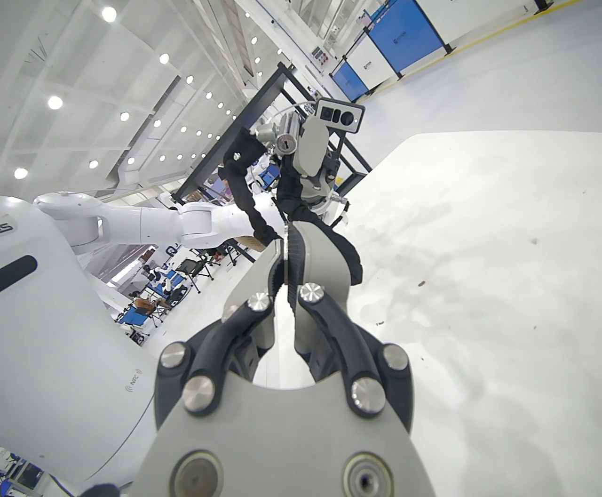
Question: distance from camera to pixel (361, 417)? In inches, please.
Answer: Roughly 2.0 inches

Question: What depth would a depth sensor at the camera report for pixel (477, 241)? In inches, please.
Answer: Roughly 11.4 inches

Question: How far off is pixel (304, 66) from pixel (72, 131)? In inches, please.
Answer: Roughly 167.2 inches

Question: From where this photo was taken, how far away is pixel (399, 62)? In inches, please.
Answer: Roughly 151.0 inches

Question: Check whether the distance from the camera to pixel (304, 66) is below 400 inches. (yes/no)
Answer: Yes

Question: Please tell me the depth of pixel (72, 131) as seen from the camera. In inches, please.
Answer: Roughly 140.2 inches

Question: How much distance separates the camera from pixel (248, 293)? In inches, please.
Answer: Roughly 3.7 inches

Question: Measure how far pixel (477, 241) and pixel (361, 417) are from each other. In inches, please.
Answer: Roughly 13.2 inches

